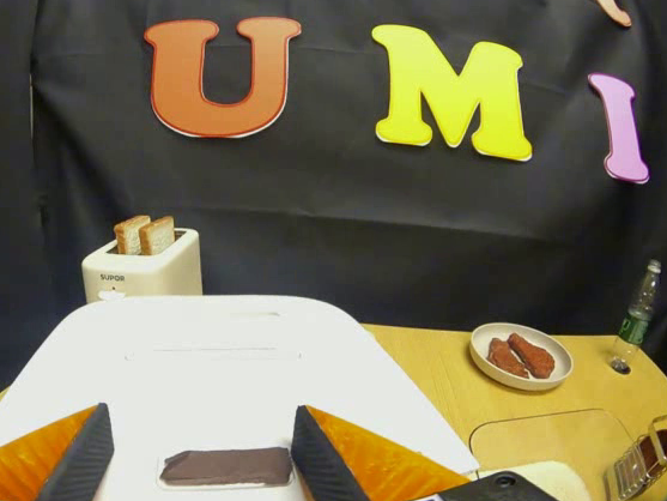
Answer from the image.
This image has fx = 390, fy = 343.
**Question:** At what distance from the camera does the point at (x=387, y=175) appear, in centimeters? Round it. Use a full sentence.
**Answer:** Seen from the camera, the point at (x=387, y=175) lies at a depth of 68 cm.

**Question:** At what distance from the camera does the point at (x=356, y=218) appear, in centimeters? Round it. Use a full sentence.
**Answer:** Seen from the camera, the point at (x=356, y=218) lies at a depth of 69 cm.

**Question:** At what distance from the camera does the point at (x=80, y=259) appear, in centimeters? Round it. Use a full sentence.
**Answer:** Seen from the camera, the point at (x=80, y=259) lies at a depth of 65 cm.

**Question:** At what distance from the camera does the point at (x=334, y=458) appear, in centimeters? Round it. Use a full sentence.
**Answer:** Seen from the camera, the point at (x=334, y=458) lies at a depth of 11 cm.

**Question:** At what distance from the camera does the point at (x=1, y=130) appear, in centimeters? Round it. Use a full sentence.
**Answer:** Seen from the camera, the point at (x=1, y=130) lies at a depth of 47 cm.

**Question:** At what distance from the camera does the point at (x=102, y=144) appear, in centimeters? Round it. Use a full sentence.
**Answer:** Seen from the camera, the point at (x=102, y=144) lies at a depth of 59 cm.

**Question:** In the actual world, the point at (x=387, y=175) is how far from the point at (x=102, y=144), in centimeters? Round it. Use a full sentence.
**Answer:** In the real scene, the point at (x=387, y=175) and the point at (x=102, y=144) are separated by 53 cm, point to point.

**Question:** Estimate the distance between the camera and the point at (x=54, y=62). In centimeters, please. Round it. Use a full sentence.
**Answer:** The distance from the camera to the point at (x=54, y=62) is 52 cm.

